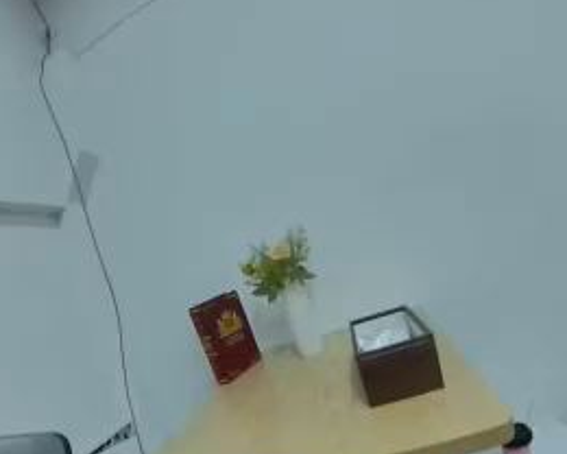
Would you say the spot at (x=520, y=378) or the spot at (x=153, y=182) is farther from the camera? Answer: spot at (x=153, y=182)
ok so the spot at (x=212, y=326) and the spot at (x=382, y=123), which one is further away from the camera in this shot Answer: spot at (x=382, y=123)
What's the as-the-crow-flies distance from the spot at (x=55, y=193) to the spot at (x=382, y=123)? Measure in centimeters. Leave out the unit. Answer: 114.6
